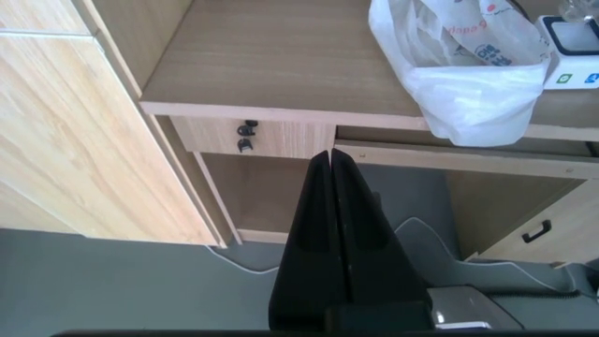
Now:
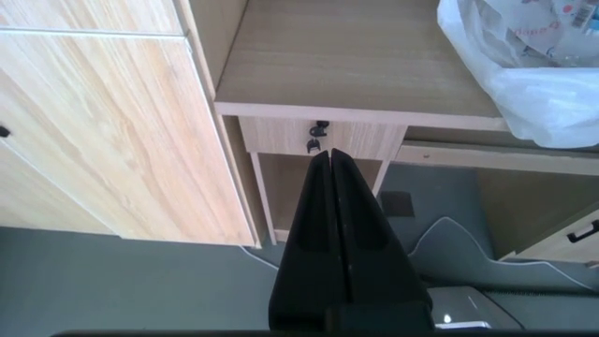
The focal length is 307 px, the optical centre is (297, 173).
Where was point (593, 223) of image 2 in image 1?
[543, 223]
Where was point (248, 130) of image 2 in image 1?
[182, 130]
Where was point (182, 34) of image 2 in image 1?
[90, 33]
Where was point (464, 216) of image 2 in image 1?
[433, 217]
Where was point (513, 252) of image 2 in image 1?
[476, 252]
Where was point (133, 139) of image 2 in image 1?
[71, 138]
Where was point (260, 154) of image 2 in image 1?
[203, 154]
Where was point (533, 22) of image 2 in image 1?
[464, 22]
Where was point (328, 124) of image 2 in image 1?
[256, 123]
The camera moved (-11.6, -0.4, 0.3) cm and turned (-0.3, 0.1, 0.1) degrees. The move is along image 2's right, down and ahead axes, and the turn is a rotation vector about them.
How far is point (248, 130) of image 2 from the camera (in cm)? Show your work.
Same point in image 1: (182, 130)
Lens distortion: small
With the camera's turn undone = (182, 130) rotated by (0.3, -0.1, -0.1) degrees = (181, 129)
Parallax in x = 181 - 248 = -67 px
Pixels from centre = 181 - 297 = -116 px
Depth = (focal length * move right - pixels from centre * move ahead) / parallax = (307 * (-11.6) - (-116) * 0.3) / (-67) = (-3561.2 - (-34.8)) / (-67) = -3526.4 / (-67) = 52.6 cm
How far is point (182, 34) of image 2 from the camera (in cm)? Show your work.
Same point in image 1: (90, 33)
Lens distortion: small
With the camera's turn undone = (90, 33) rotated by (0.3, -0.1, -0.1) degrees = (88, 31)
Parallax in x = 88 - 182 = -94 px
Pixels from centre = 88 - 297 = -209 px
Depth = (focal length * move right - pixels from centre * move ahead) / parallax = (307 * (-11.6) - (-209) * 0.3) / (-94) = (-3561.2 - (-62.7)) / (-94) = -3498.5 / (-94) = 37.2 cm
